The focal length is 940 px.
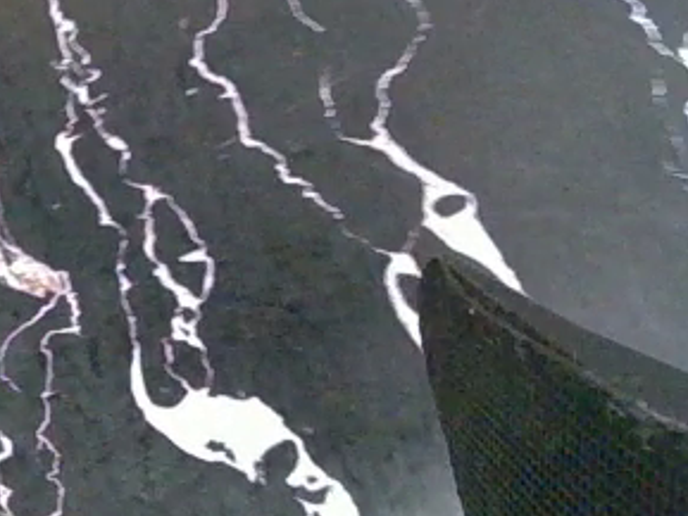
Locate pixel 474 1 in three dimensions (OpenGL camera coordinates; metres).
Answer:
(0.027, 0.054, -0.198)

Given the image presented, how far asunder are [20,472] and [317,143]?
0.090 metres

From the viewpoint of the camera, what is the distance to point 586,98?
198 millimetres

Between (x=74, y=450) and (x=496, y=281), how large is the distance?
0.316 ft

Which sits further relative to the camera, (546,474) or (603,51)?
(603,51)

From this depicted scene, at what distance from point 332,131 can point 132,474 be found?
8.0 centimetres

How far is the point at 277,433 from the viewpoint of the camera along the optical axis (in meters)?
0.189

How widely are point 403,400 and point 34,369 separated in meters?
0.074

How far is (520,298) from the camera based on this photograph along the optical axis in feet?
0.423

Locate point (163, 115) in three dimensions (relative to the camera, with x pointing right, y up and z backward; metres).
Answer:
(-0.038, 0.030, -0.191)

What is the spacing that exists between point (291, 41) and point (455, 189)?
0.045 metres

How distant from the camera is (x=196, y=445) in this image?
7.40 inches

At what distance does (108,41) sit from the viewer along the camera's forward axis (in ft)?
0.627

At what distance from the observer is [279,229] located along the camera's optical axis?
0.629 ft

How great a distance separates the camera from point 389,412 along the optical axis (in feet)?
0.628

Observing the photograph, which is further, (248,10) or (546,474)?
(248,10)

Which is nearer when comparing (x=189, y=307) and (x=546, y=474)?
(x=546, y=474)

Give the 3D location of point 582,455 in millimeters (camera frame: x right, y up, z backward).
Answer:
(23, -19, -100)

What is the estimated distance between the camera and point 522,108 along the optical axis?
197 millimetres

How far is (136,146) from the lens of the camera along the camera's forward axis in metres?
0.190
